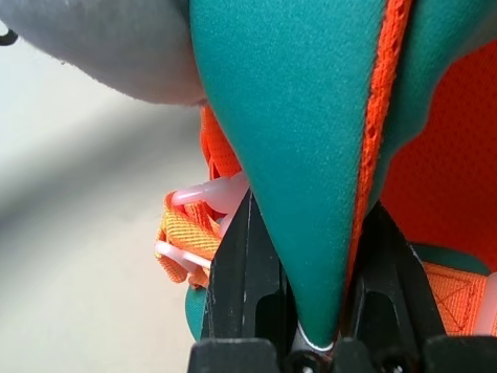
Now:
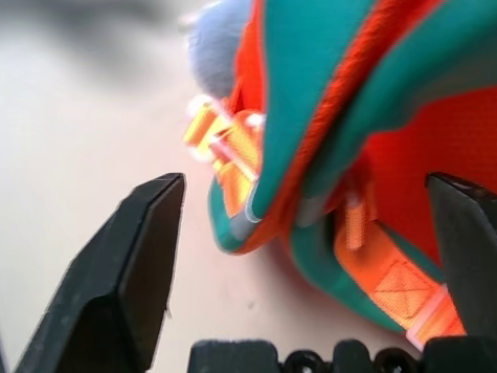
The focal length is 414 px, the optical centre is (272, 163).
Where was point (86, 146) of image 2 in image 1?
[54, 293]
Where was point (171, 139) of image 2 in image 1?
[150, 257]
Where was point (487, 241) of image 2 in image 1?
on the gripper
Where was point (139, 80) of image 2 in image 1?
[100, 200]
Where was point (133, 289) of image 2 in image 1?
on the gripper
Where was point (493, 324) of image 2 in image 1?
on the gripper
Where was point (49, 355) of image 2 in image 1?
on the gripper
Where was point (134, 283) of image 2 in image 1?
on the gripper
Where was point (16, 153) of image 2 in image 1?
out of view
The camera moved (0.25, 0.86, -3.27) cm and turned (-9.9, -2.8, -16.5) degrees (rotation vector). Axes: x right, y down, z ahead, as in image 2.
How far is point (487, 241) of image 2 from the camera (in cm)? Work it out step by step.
Match in image 1: it moves with the camera, so can't triangulate
Depth: about 8.7 cm
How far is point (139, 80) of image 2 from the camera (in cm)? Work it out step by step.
Match in image 1: (100, 200)
Lens distortion: small
With the camera's turn undone = (100, 200) rotated by (9.9, 2.8, 16.5) degrees = (128, 82)
Disparity in x = 128 - 139 = -11 px
Pixels from centre = 128 - 272 = -144 px
Depth = (focal length * move right - pixels from centre * move ahead) / disparity = (414 * 0.25 - (-144) * (-3.27)) / (-11) = (103.5 - 470.88) / (-11) = -367.38 / (-11) = 33.4 cm
